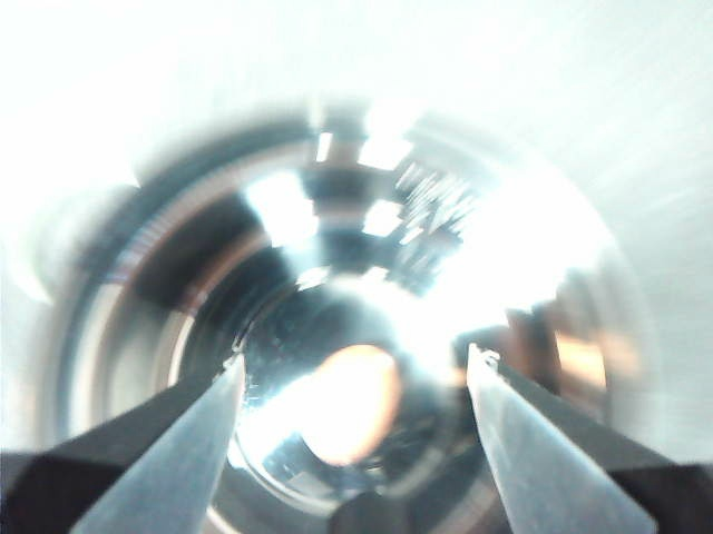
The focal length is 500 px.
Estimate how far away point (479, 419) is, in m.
0.117
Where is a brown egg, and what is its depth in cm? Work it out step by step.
Location: (354, 388)
Opposite edges: (309, 396), (395, 413)
Apparent size = sqrt((395 - 309)**2 + (413 - 396)**2) = 88 px
Real size ~ 4.7 cm
Distance = focal length * real size / apparent size = 500 * 4.7 / 88 = 26.7 cm
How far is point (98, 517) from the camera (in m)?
0.065
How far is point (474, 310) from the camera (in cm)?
24.9
